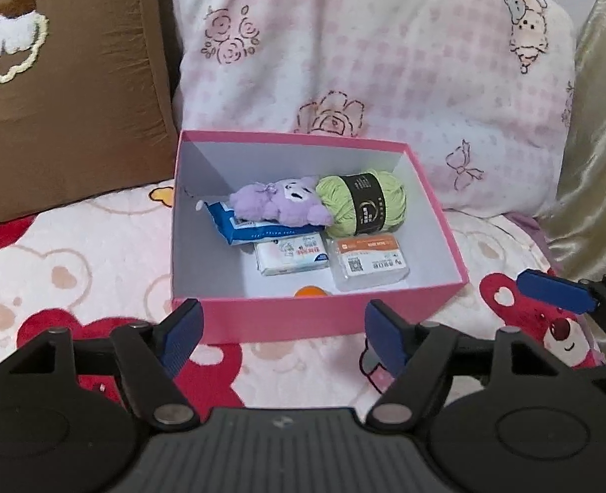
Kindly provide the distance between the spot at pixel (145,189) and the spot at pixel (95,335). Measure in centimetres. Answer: 20.1 cm
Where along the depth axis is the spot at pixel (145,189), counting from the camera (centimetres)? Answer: 44.4 cm
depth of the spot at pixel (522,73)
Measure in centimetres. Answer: 43.8 cm
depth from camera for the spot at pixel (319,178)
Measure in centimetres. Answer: 46.7 cm
